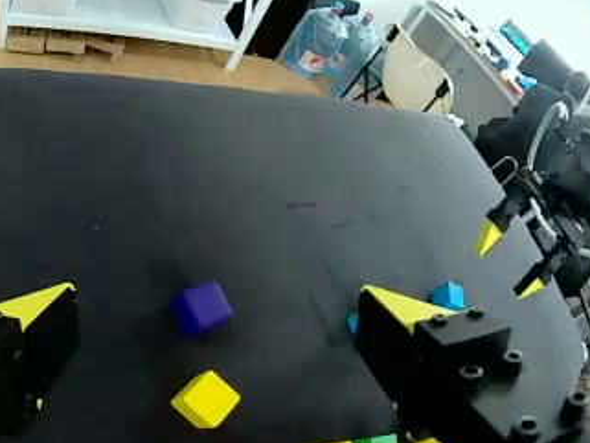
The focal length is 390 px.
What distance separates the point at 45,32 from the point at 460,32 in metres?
2.67

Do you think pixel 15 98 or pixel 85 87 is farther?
pixel 85 87

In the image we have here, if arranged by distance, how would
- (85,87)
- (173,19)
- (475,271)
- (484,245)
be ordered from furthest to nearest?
(173,19)
(475,271)
(484,245)
(85,87)

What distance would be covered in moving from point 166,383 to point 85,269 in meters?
0.10

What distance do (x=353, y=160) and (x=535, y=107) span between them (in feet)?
5.86

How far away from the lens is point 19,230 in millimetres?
237

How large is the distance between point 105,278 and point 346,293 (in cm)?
23.3

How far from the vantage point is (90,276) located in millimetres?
257

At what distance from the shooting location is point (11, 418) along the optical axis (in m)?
0.06

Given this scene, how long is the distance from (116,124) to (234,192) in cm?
13.7

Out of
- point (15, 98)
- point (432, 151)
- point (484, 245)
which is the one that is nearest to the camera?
point (15, 98)

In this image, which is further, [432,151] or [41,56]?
[41,56]

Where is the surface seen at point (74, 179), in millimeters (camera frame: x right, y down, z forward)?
(-184, -31, 287)

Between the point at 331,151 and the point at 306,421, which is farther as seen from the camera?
the point at 331,151

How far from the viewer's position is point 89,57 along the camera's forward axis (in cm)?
135.4

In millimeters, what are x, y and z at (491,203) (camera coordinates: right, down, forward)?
(423, -20, 753)

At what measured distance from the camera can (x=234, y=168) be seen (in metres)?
0.40

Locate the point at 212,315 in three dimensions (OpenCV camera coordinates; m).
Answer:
(-0.056, 0.068, 0.268)

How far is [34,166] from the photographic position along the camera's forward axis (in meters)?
0.27

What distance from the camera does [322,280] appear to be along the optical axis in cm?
38.6

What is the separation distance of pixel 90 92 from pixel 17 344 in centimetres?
35.6

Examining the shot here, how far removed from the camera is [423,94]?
63.36 inches

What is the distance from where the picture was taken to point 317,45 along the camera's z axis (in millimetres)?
2043
